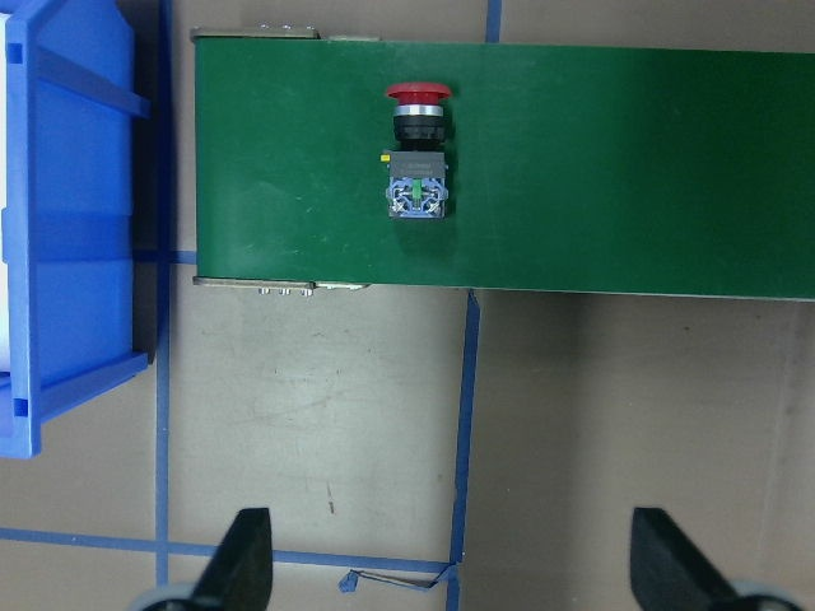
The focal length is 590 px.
After going 30 centimeters forward, am I still short of the blue plastic bin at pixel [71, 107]?
=> no
How much should the hand move up or down, in its own frame, to line up with the blue plastic bin, in cm? Roughly is fine.
=> up by 16
Tell me whether the blue plastic bin sits left of the fingers.
=> yes
